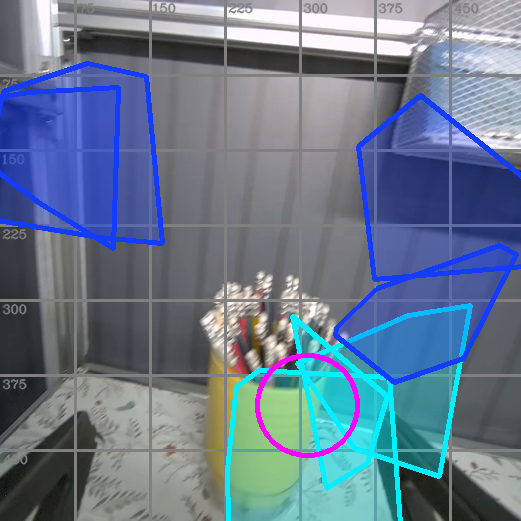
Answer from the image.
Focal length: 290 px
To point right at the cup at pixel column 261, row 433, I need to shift 24 mm to the right and 144 mm down.
